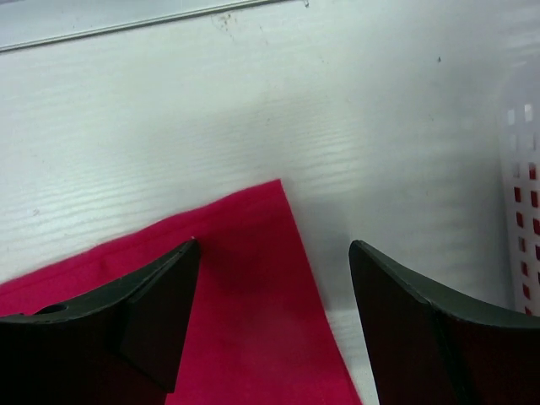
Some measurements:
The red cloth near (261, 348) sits 5.6 centimetres from the gripper's fingertips.
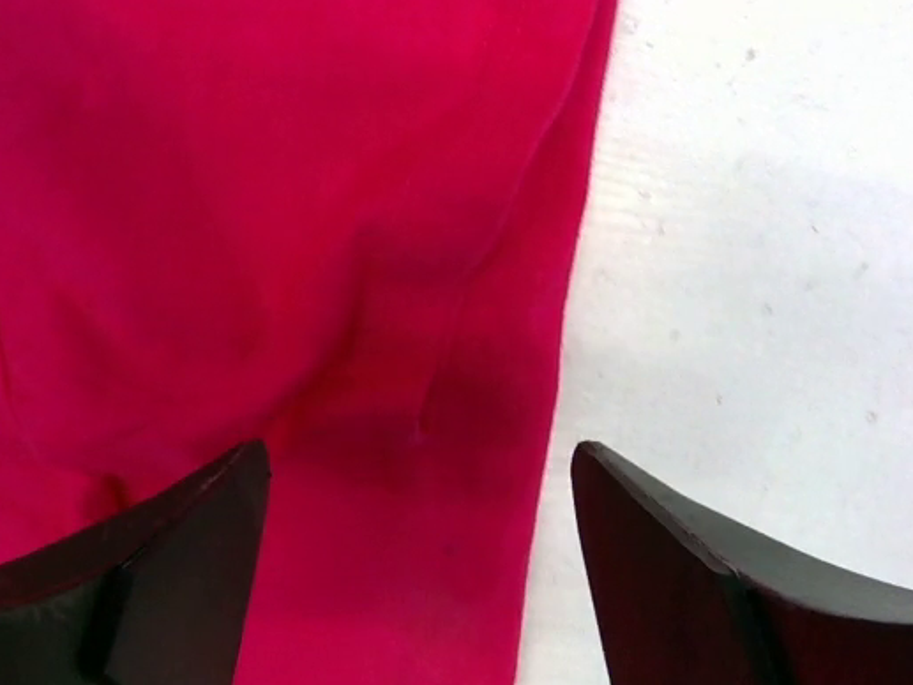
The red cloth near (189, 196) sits 7.8 centimetres from the gripper's fingertips.
